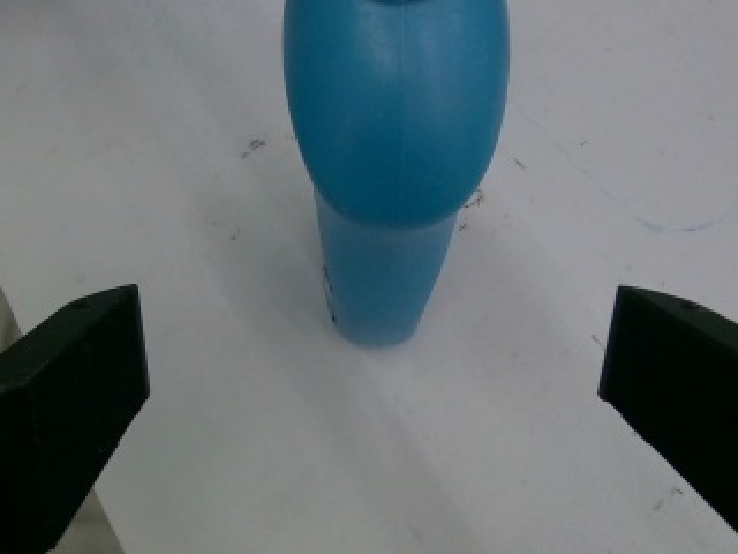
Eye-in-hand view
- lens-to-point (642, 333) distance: 3.6 inches
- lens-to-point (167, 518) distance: 8.7 inches
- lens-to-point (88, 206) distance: 10.8 inches
